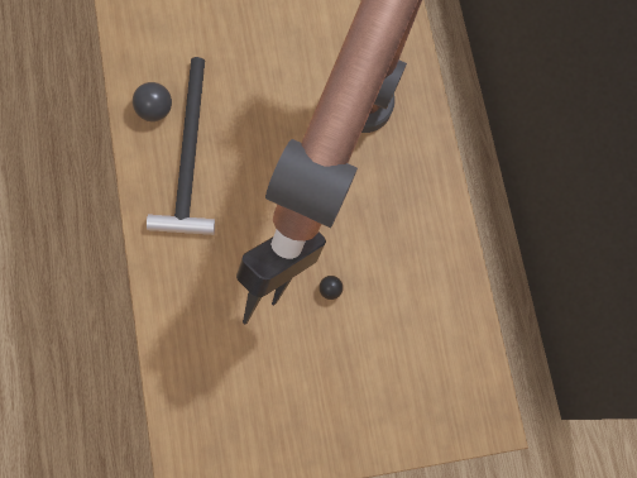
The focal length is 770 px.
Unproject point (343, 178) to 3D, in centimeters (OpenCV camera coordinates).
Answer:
(2.8, -6.9, 88.1)

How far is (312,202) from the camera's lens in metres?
0.89

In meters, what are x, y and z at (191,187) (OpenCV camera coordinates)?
(-0.213, -0.086, 1.279)

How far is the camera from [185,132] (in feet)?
4.25

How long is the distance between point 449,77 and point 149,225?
1221 mm

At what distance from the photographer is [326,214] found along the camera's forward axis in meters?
0.89

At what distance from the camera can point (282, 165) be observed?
880 mm

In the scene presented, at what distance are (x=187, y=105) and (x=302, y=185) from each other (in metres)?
0.50

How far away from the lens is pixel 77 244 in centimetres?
200.5

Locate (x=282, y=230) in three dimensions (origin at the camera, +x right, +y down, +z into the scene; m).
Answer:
(-0.044, -0.010, 0.942)

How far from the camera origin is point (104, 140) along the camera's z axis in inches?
81.77

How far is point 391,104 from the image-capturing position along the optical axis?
51.99 inches

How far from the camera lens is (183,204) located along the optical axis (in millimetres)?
1264

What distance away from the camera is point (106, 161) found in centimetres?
206.4
